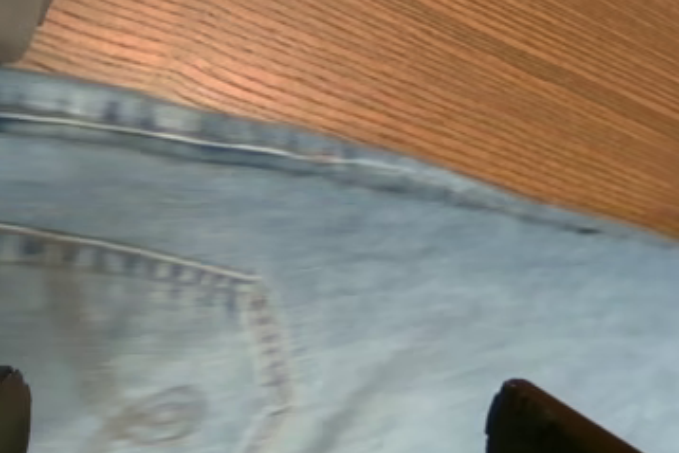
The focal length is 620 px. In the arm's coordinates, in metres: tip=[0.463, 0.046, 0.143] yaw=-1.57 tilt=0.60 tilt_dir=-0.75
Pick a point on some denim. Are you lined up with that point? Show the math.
Denim: pixel (264, 296)
Going straight down, the gripper lands at: (94, 261)
Gap right in the image ≈ 0.071 m
Gap up in the image ≈ -0.020 m
Image right, in the arm's axes = (cos(yaw), sin(yaw)) = (cos(-1.57), sin(-1.57)) = (0.001, -1.000)
Image up, in the arm's axes = (-sin(yaw), cos(yaw)) = (1.000, 0.001)
Move = gap right × image right + gap up × image up = 0.071 × (0.001, -1.000) + (-0.020) × (1.000, 0.001) = (-0.020, -0.071) m
Goal = tip + move = (0.463, 0.046) + (-0.020, -0.071) = (0.443, -0.025) m
Length of the move = √((-0.020)² + (-0.071)²) = 0.074 m
Lined up (within 0.02 m)? 0.074 ≥ 0.02, so no
